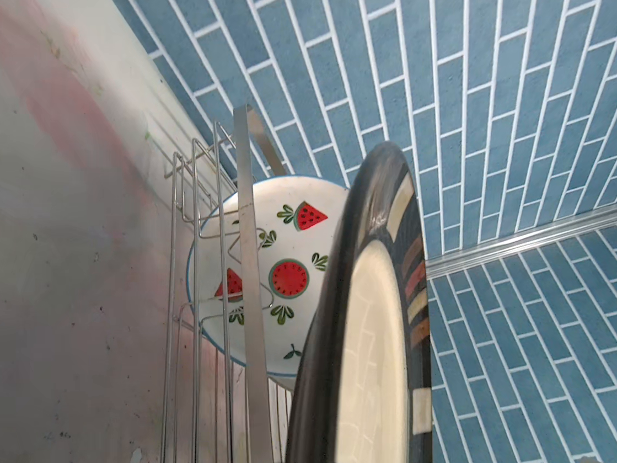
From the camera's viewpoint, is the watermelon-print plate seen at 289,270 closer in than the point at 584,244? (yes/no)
Yes
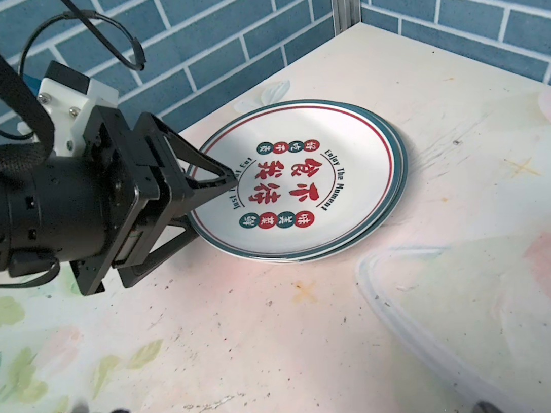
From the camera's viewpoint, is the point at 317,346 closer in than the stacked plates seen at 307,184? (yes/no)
Yes
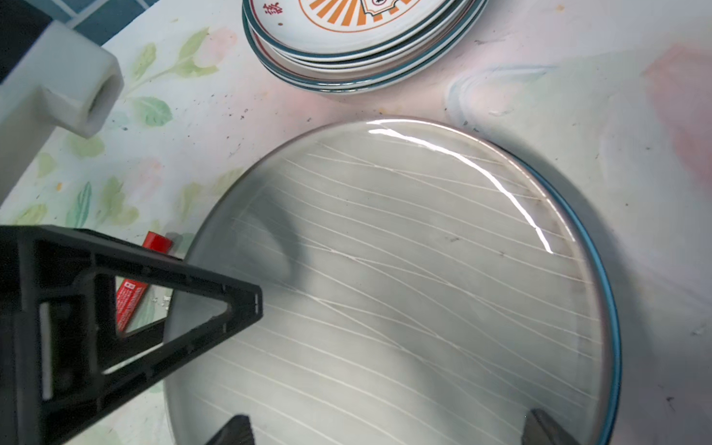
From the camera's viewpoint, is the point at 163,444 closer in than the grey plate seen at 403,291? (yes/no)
No
